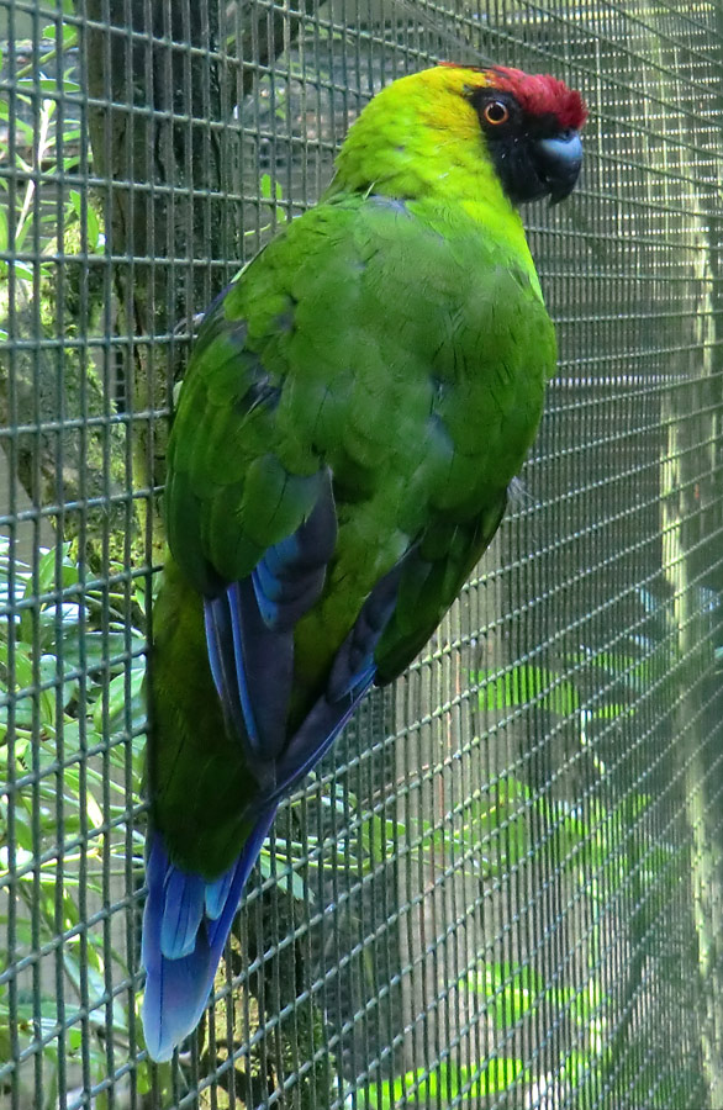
Q1. how far away is the green parrot from the camera in this shot
Reply in plain English.
A1. The scene depth at the green parrot is 55.1 cm.

Q2. how far away is the green leaf seen at 527,690 from the camera in this shot
Reply in plain English.
A2. The scene depth at the green leaf seen at 527,690 is 77.9 cm.

Q3. how far away is the surface at 230,111 from the camera in this shot
Reply in plain English.
A3. The scene depth at the surface at 230,111 is 57.2 cm.

Q4. how far away is the surface at 545,461 from the camera in this shot
Reply in plain English.
A4. The scene depth at the surface at 545,461 is 78.7 cm.

Q5. how far away is the surface at 278,345 from the camera in this shot
Reply in plain English.
A5. The scene depth at the surface at 278,345 is 55.5 cm.

Q6. how far away is the surface at 400,924 from the camera in this shot
Reply in plain English.
A6. The scene depth at the surface at 400,924 is 67.9 cm.

Q7. Tell me how far it is between the green leaf seen at 527,690 and the surface at 400,924. Reply in plain English.
A7. Between the green leaf seen at 527,690 and the surface at 400,924, the distance is 13.9 cm.

